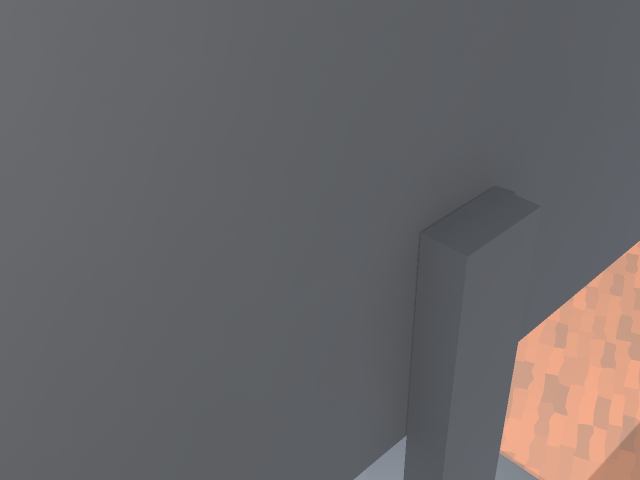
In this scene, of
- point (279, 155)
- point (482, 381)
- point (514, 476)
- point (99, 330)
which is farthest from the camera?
point (514, 476)

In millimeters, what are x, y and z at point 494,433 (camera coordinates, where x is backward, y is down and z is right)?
(-436, 106, 96)

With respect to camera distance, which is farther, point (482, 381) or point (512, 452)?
point (512, 452)

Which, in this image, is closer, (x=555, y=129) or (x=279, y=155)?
(x=279, y=155)

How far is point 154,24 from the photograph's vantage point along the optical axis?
20.8cm

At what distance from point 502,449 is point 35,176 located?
0.484m

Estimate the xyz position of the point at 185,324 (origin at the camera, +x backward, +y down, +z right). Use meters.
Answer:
(-0.263, 0.028, -0.045)

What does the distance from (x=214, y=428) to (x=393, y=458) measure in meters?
0.313

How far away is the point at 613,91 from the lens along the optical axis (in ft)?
1.410

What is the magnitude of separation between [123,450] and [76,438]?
2.2 centimetres

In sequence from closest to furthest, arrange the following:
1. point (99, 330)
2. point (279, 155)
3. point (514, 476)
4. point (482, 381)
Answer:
point (99, 330)
point (279, 155)
point (482, 381)
point (514, 476)

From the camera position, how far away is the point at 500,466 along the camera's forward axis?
1.886 ft

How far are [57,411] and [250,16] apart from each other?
131mm

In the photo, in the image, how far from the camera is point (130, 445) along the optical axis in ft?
0.880

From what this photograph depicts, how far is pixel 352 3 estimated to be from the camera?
258mm

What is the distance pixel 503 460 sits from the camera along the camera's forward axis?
1.901 ft

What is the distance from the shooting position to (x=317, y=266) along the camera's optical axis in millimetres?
303

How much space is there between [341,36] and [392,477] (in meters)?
0.391

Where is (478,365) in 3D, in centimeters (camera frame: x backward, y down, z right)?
(-38.3, 6.0, 7.6)

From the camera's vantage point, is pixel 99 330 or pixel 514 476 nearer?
pixel 99 330

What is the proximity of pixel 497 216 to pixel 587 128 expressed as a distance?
0.355 ft

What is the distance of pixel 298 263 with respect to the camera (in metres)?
0.293

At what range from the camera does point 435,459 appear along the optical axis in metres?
0.406
